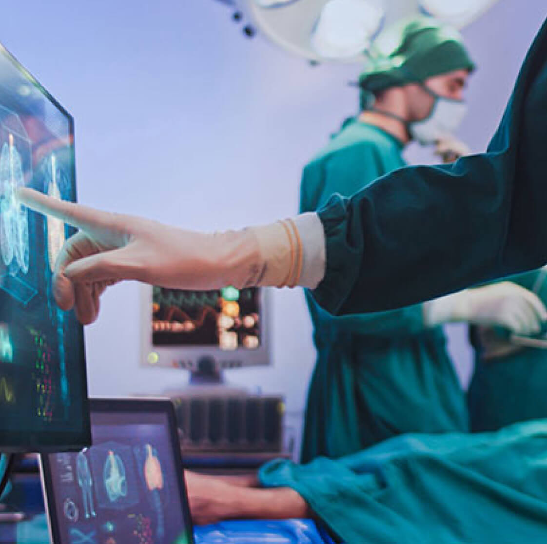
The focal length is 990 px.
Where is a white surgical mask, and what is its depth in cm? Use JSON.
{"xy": [439, 120], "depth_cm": 214.7}
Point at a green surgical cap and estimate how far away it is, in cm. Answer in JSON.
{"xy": [416, 57], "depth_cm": 208.1}
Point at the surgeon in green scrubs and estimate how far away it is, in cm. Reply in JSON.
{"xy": [402, 340], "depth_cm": 191.0}
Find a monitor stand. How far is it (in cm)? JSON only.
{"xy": [206, 380], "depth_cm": 235.3}
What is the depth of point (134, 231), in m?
1.184
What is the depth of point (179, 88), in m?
2.542
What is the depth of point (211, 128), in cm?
263.6
